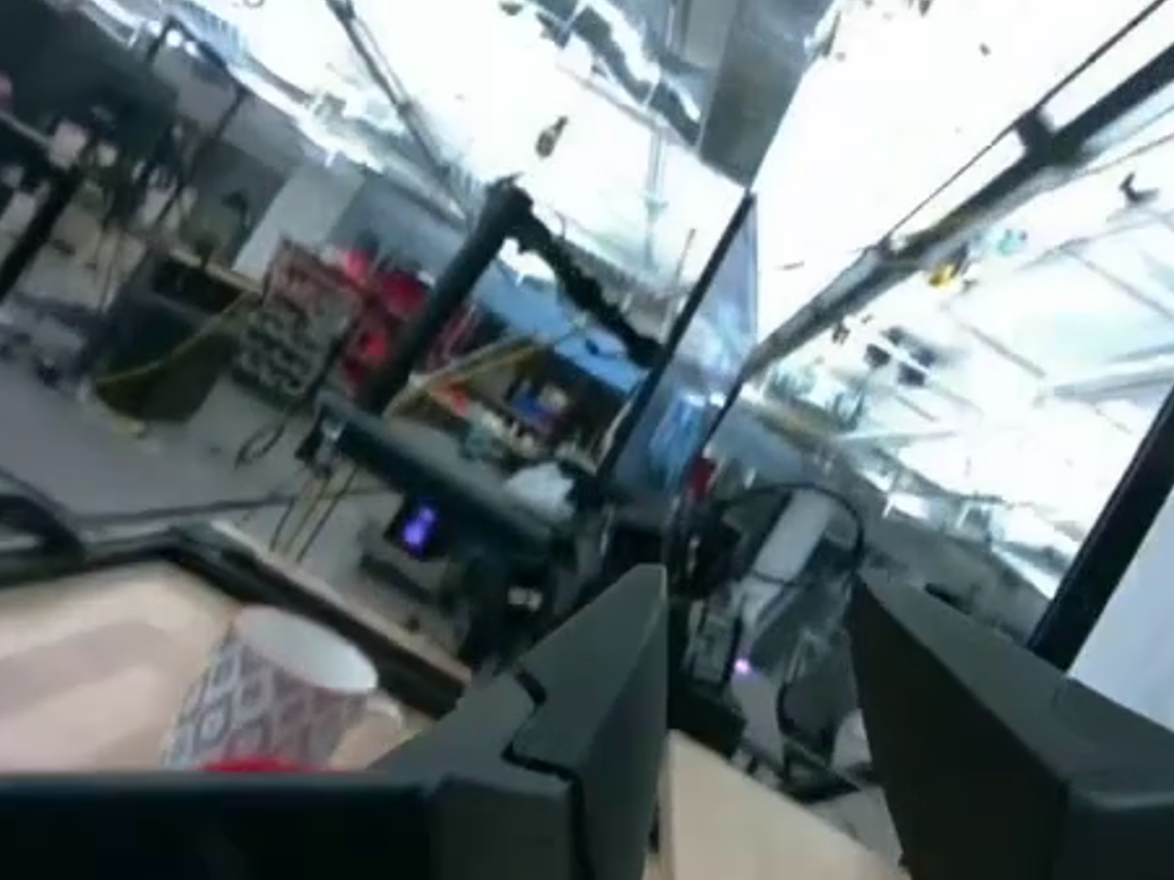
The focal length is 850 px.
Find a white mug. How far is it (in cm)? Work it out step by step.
Location: (282, 691)
Endpoints: (204, 671), (332, 750)
Span in pixels = √((332 - 204)² + (750 - 671)²) = 150 px
True span ≈ 7.3 cm
Depth = focal length · true span / span in pixels = 850 · 7.3 / 150 = 41.4 cm
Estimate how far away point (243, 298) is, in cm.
367.0
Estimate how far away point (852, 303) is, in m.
4.074
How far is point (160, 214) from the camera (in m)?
3.478
